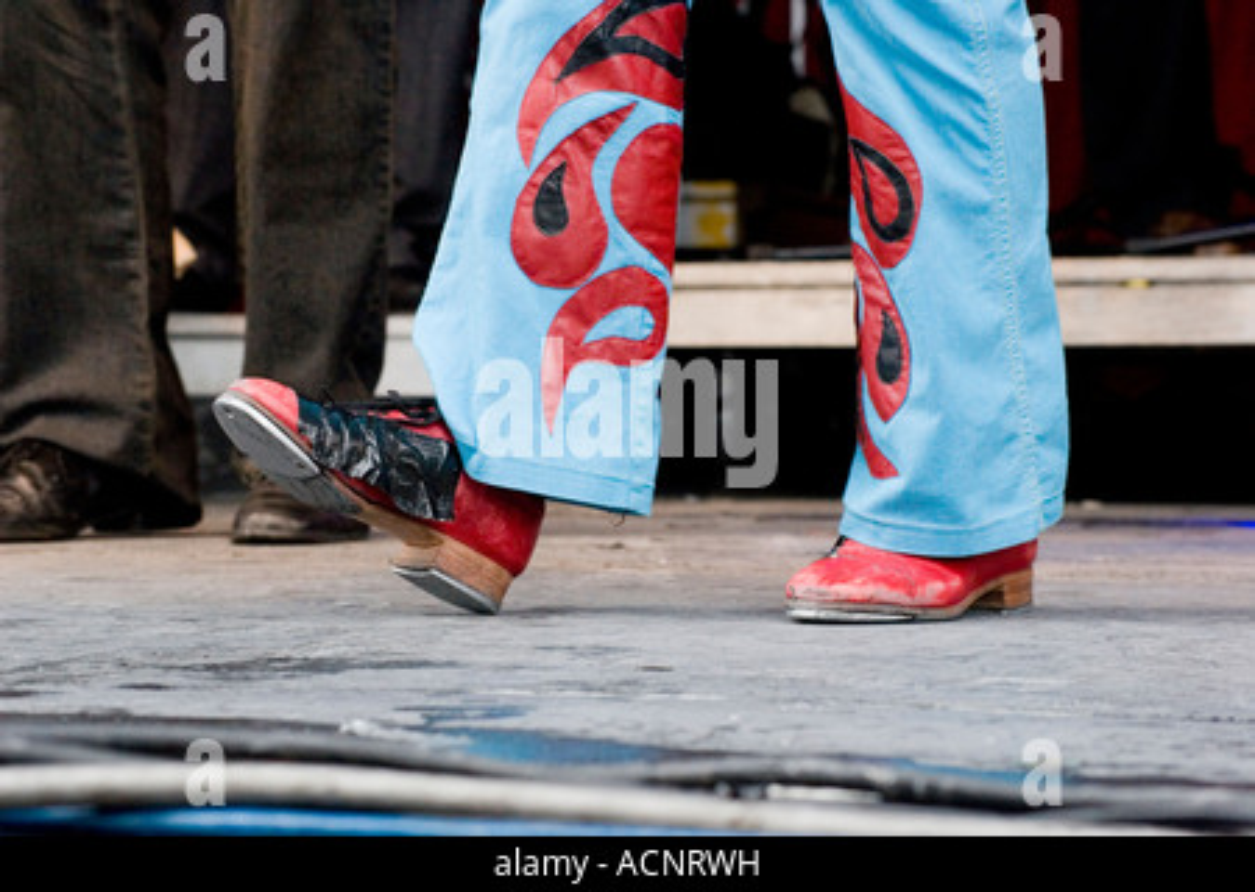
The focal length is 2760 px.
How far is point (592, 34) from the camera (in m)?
2.084
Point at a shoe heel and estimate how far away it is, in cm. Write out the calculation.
Position in the image: (455, 575)
Endpoints: (402, 553), (503, 595)
Size in the image = √((503 − 402)² + (595 − 553)²) = 109 px
Actual size ≈ 8.2 cm
Distance from the camera = focal length × actual size / size in the image = 2760 × 8.2 / 109 = 207.6 cm
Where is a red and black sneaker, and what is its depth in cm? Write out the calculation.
Position in the image: (391, 486)
Endpoints: (230, 388), (525, 567)
Size in the image = √((525 − 230)² + (567 − 388)²) = 345 px
Actual size ≈ 25.7 cm
Distance from the camera = focal length × actual size / size in the image = 2760 × 25.7 / 345 = 205.6 cm
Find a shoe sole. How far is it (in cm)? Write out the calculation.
Position in the image: (333, 494)
Endpoints: (216, 408), (500, 606)
Size in the image = √((500 − 216)² + (606 − 408)²) = 346 px
Actual size ≈ 26.0 cm
Distance from the camera = focal length × actual size / size in the image = 2760 × 26.0 / 346 = 207.4 cm
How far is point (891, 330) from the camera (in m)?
2.106
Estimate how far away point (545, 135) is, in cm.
208.2
